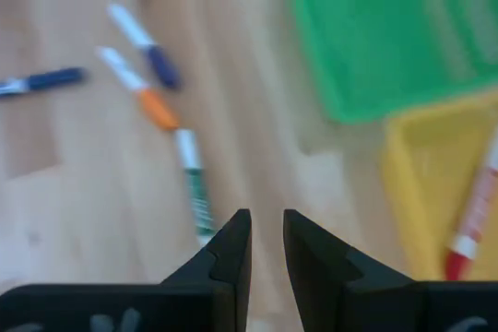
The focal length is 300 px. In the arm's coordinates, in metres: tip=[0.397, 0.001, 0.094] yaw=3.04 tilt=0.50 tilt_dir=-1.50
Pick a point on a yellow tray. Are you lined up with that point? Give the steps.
Yellow tray: at (438, 136)
Spot straight below the gripper: (266, 213)
Offset right in the picture: about 0.116 m
Offset up in the picture: about 0.051 m
Picture right, in the arm's axes = (cos(yaw), sin(yaw)) = (cos(3.04), sin(3.04)) = (-0.995, 0.101)
Picture up, in the arm's axes = (-sin(yaw), cos(yaw)) = (-0.101, -0.995)
Move = offset right * picture right + offset up * picture up = 0.116 * (-0.995, 0.101) + 0.051 * (-0.101, -0.995) = (-0.121, -0.039) m
Target = tip + move = (0.397, 0.001) + (-0.121, -0.039) = (0.276, -0.038) m
Distance to move = sqrt((-0.121)^2 + (-0.039)^2) = 0.127 m
Lined up (within 0.02 m)? 0.127 >= 0.02, so no
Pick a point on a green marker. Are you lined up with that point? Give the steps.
Green marker: at (184, 135)
Spot straight below the gripper: (266, 213)
Offset right in the picture: about -0.059 m
Offset up in the picture: about 0.056 m
Picture right, in the arm's axes = (cos(yaw), sin(yaw)) = (cos(3.04), sin(3.04)) = (-0.995, 0.101)
Picture up, in the arm's axes = (-sin(yaw), cos(yaw)) = (-0.101, -0.995)
Move = offset right * picture right + offset up * picture up = -0.059 * (-0.995, 0.101) + 0.056 * (-0.101, -0.995) = (0.053, -0.062) m
Target = tip + move = (0.397, 0.001) + (0.053, -0.062) = (0.450, -0.061) m
Distance to move = sqrt(0.053^2 + (-0.062)^2) = 0.082 m
Lined up (within 0.02 m)? 0.082 >= 0.02, so no
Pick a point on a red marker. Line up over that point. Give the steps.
Red marker: at (463, 249)
Spot straight below the gripper: (266, 213)
Offset right in the picture: about 0.126 m
Offset up in the picture: about -0.022 m
Picture right, in the arm's axes = (cos(yaw), sin(yaw)) = (cos(3.04), sin(3.04)) = (-0.995, 0.101)
Picture up, in the arm's axes = (-sin(yaw), cos(yaw)) = (-0.101, -0.995)
Move = offset right * picture right + offset up * picture up = 0.126 * (-0.995, 0.101) + (-0.022) * (-0.101, -0.995) = (-0.123, 0.035) m
Target = tip + move = (0.397, 0.001) + (-0.123, 0.035) = (0.274, 0.036) m
Distance to move = sqrt((-0.123)^2 + 0.035^2) = 0.128 m
Lined up before moving (within 0.02 m)? 0.128 >= 0.02, so no
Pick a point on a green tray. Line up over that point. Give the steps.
Green tray: at (401, 53)
Spot straight below the gripper: (266, 213)
Offset right in the picture: about 0.101 m
Offset up in the picture: about 0.116 m
Picture right, in the arm's axes = (cos(yaw), sin(yaw)) = (cos(3.04), sin(3.04)) = (-0.995, 0.101)
Picture up, in the arm's axes = (-sin(yaw), cos(yaw)) = (-0.101, -0.995)
Move = offset right * picture right + offset up * picture up = 0.101 * (-0.995, 0.101) + 0.116 * (-0.101, -0.995) = (-0.112, -0.105) m
Target = tip + move = (0.397, 0.001) + (-0.112, -0.105) = (0.285, -0.104) m
Distance to move = sqrt((-0.112)^2 + (-0.105)^2) = 0.154 m
Lined up before moving (within 0.02 m)? 0.154 >= 0.02, so no
